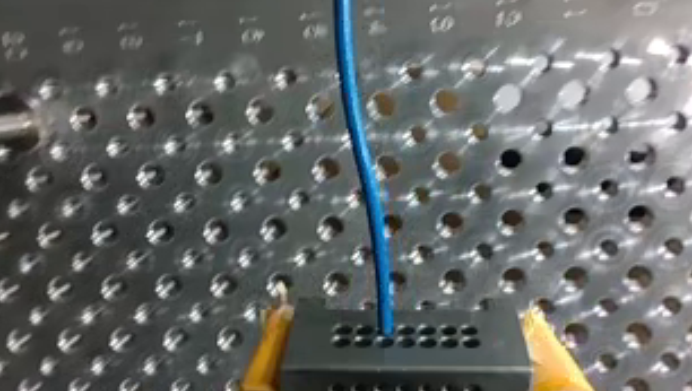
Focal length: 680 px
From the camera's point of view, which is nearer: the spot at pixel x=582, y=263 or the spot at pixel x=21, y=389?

spot at pixel x=582, y=263

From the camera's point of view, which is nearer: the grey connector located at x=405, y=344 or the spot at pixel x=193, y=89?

grey connector located at x=405, y=344

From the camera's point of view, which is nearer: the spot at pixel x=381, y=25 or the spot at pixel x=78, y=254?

spot at pixel x=381, y=25

